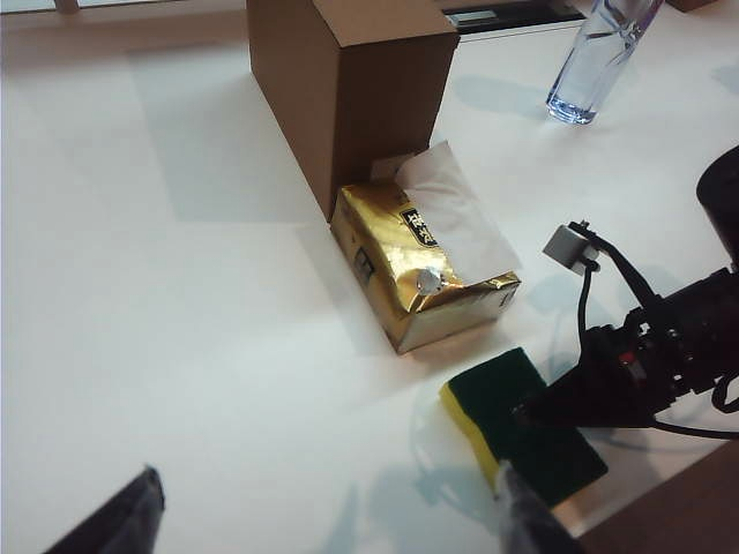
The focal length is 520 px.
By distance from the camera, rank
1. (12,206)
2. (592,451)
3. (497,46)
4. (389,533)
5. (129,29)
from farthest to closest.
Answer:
(497,46), (129,29), (12,206), (592,451), (389,533)

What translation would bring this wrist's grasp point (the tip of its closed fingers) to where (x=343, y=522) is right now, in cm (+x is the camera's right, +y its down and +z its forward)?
(-1.4, 11.7, 23.9)

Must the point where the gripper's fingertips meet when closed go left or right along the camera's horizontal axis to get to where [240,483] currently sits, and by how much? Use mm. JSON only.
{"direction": "left", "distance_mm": 80}

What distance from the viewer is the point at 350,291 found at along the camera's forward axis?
1.435ft

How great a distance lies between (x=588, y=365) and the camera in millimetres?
322

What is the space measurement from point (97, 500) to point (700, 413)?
0.44m

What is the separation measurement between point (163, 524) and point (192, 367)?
0.10m

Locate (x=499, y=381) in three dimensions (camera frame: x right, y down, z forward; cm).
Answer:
(8.7, 7.5, 38.0)

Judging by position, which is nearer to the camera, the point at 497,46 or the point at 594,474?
the point at 594,474

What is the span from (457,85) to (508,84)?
2.73 inches

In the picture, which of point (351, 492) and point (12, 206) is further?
point (12, 206)

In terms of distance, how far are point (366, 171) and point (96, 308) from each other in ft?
0.77

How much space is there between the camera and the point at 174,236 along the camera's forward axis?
1.449 feet

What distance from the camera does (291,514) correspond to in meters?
0.33

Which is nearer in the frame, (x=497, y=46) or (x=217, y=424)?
(x=217, y=424)

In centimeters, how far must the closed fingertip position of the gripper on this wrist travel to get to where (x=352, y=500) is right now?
27.0

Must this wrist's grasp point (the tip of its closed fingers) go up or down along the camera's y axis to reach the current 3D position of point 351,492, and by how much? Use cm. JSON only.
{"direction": "down", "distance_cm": 10.3}

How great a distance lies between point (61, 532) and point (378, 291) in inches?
9.86

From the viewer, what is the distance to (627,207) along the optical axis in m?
0.56

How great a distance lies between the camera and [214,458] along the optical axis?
1.129 feet

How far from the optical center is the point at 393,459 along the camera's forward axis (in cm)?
36.2

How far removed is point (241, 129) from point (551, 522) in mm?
512

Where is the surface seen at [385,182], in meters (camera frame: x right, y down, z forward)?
(0.005, -0.079, 0.432)

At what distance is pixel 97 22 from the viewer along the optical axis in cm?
59.4

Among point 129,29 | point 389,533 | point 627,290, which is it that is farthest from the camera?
point 129,29

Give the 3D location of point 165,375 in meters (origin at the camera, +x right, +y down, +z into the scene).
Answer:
(-0.151, 0.069, 0.371)

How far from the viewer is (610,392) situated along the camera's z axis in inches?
12.48
